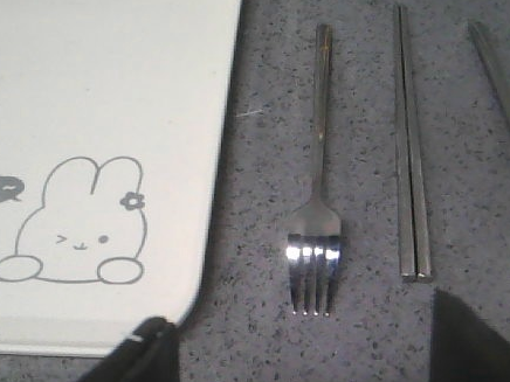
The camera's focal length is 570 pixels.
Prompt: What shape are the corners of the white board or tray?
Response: Rounded

Prompt: How far ahead of the fingertips is the fork at (318, 165), measured along the gripper's pointing direction in m?
Response: 0.180 metres.

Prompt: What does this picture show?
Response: It shows metal utensils lying beside a white, bunny-decorated board or tray on a speckled grey surface.

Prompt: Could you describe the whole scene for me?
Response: A white board or tray with a cartoon bunny drawn on it lies on a speckled grey surface. To its right are a metal fork, a pair of metal chopsticks and part of another metal utensil at the edge of the view. Dark, blurry shapes, probably the gripper's fingers, show at the bottom.

Prompt: Checking alignment with the chopsticks at (409, 153): does the arm go left or right?
Response: Right.

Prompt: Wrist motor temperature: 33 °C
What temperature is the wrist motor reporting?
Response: The wrist motor is reporting 33 °C.

